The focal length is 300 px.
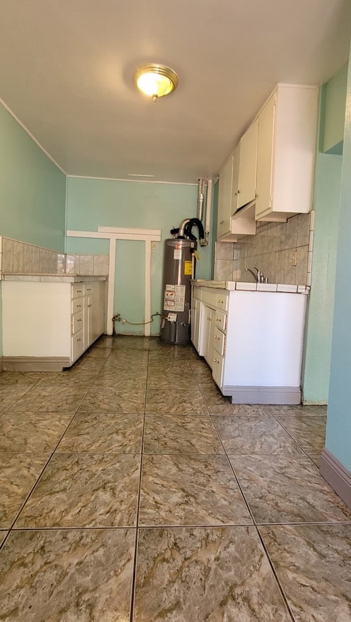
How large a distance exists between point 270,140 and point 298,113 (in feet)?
0.79

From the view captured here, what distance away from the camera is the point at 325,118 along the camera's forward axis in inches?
78.3

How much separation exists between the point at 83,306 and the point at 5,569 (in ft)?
7.76

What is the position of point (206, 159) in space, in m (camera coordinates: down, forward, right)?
(-1.76, 3.40, 0.36)

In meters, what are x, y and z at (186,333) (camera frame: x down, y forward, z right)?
(0.30, 4.00, 0.15)

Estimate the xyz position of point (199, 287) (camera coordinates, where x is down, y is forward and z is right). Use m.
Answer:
(-0.27, 3.39, 0.27)

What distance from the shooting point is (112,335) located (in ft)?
14.5

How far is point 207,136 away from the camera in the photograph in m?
2.82

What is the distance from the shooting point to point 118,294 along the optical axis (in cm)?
444

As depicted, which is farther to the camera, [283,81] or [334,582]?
[283,81]

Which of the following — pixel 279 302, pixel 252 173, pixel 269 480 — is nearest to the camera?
pixel 269 480

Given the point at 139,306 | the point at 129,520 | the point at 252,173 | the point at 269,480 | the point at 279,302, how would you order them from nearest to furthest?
the point at 129,520
the point at 269,480
the point at 279,302
the point at 252,173
the point at 139,306

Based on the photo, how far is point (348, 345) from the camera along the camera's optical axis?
3.94 ft

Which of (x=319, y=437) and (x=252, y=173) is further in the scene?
(x=252, y=173)

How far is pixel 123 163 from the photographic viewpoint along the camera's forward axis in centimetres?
363

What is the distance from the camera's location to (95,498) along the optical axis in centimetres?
117

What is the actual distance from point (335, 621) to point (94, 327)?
10.5ft

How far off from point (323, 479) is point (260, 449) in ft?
1.01

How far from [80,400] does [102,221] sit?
297cm

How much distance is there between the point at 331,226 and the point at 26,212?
2751 mm

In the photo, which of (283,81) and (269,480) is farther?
(283,81)

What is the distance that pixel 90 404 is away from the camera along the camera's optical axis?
79.4 inches

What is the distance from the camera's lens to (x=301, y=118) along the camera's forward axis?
6.65 feet
